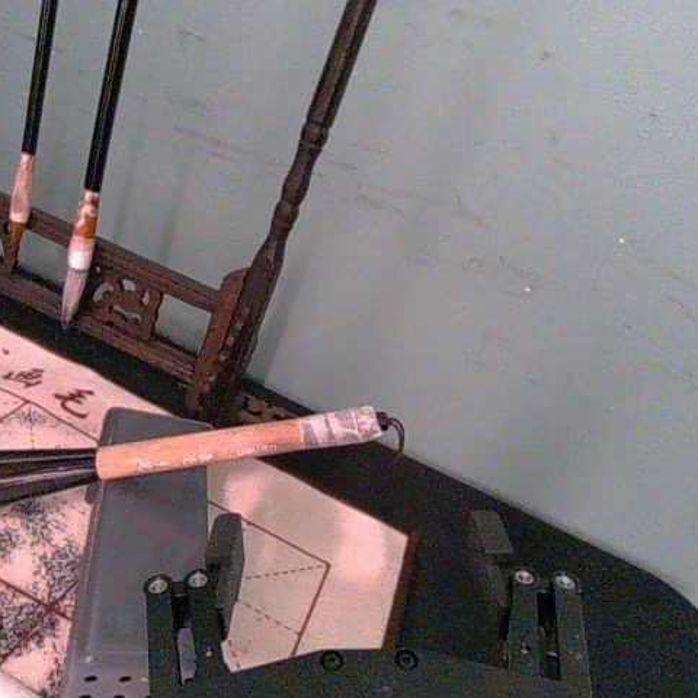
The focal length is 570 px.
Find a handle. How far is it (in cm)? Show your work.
Location: (342, 428)
Edges: (96, 465), (379, 422)
Size in the image = √((379 - 96)² + (465 - 422)²) = 286 px
Real size ≈ 11.2 cm
Depth = focal length × real size / size in the image = 570 × 11.2 / 286 = 22.3 cm
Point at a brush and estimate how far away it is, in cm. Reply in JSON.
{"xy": [80, 250], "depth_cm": 30.9}
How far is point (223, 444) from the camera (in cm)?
22.6
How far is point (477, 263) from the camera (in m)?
0.39
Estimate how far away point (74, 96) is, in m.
0.43
